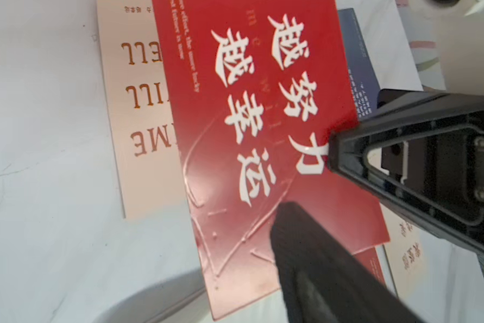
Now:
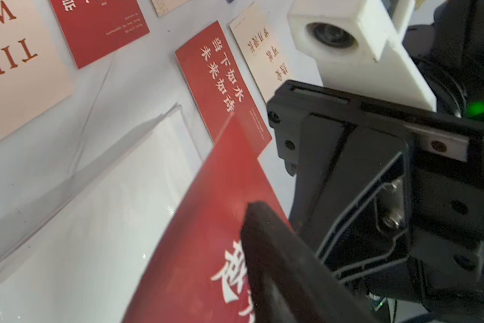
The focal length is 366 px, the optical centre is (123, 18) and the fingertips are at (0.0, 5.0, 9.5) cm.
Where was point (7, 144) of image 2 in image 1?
[163, 214]
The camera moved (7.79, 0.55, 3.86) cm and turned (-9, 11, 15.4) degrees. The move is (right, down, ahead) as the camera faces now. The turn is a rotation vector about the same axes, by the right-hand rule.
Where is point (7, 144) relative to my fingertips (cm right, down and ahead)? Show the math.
In image 1: (163, 214)
Lens distortion: small
Corrected for the turn = (163, 214) rotated by (9, -11, -15.4) degrees = (132, 137)
Disparity in x = 132 - 7 = 125 px
Pixels from centre = 132 - 123 = 9 px
Depth = (focal length * move right - pixels from centre * move ahead) / disparity = (366 * 7.79 - 9 * 3.86) / 125 = (2851.14 - 34.74) / 125 = 2816.4 / 125 = 22.5 cm
Right of the camera ≈ -7.1 cm
Down from the camera ≈ 7.3 cm
Offset = (right, down, depth) - fingertips = (-7.1, 7.3, 22.5) - (0.0, 5.0, 9.5) = (-7.1, 2.3, 13.0) cm
Between the fingers? no
